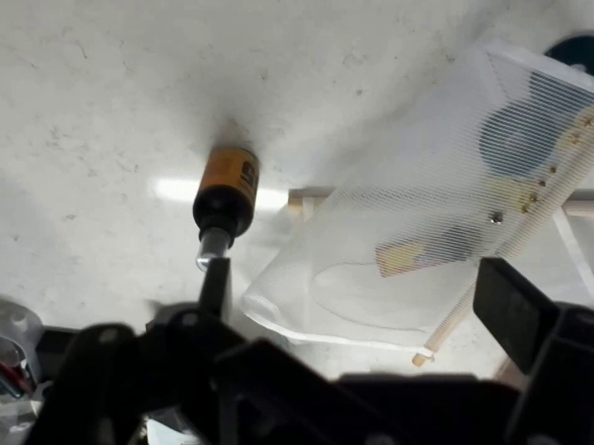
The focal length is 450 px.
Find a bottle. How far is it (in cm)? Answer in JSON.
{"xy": [223, 209], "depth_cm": 34.1}
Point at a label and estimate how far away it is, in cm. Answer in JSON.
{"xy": [231, 167], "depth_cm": 36.8}
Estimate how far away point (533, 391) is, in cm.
8.2
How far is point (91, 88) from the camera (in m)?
0.38
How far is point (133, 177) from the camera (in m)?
0.43
